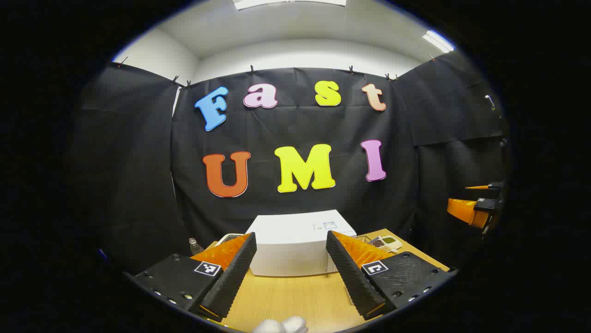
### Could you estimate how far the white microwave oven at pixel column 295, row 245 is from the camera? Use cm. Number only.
40.5

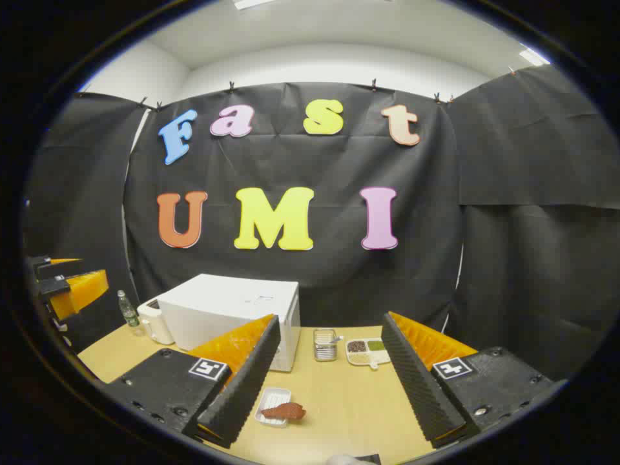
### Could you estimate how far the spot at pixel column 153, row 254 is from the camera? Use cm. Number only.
92.4

